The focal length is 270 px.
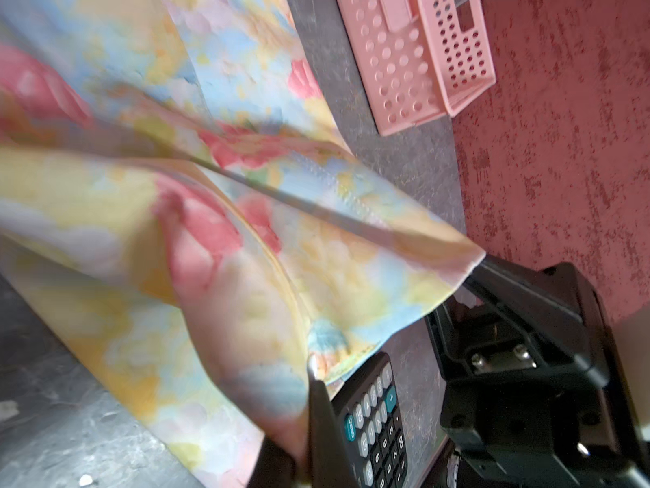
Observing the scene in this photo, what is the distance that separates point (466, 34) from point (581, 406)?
0.573m

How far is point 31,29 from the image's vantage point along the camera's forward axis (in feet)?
0.322

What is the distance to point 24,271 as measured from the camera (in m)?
0.099

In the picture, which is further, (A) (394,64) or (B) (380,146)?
(B) (380,146)

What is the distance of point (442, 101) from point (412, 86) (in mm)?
34

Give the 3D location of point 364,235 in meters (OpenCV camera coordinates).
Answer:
(0.018, -0.004, 0.130)

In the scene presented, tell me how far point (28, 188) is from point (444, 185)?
0.536 m

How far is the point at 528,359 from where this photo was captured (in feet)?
0.444

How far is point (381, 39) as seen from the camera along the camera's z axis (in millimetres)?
292

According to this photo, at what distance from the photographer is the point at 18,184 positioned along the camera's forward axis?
0.074 metres

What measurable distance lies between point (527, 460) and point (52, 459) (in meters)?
0.201

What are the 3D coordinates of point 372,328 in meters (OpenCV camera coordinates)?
(0.020, 0.035, 0.123)

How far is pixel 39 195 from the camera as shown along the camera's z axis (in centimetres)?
7.8

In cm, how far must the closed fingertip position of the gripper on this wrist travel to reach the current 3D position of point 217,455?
9.3

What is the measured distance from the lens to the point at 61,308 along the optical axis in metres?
0.106

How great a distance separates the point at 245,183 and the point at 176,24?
101 mm

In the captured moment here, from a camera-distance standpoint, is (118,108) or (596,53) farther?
(596,53)

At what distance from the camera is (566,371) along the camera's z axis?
0.125 metres

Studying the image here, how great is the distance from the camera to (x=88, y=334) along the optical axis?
0.112 m

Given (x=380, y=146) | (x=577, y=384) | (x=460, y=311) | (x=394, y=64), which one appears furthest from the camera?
(x=380, y=146)

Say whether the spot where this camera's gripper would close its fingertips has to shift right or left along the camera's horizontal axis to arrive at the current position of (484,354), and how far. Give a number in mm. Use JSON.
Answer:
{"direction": "right", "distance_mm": 91}

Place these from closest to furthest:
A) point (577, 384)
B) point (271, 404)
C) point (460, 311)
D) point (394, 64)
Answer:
1. point (271, 404)
2. point (577, 384)
3. point (460, 311)
4. point (394, 64)

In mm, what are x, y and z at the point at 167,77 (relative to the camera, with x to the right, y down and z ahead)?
(-85, -84, 138)

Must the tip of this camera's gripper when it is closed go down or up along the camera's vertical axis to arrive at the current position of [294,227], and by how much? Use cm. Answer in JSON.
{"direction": "up", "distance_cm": 5.6}

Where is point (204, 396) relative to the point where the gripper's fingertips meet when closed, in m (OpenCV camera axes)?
(-0.055, 0.026, 0.045)

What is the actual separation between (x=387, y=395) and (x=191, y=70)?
0.290 m

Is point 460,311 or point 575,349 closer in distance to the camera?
point 575,349
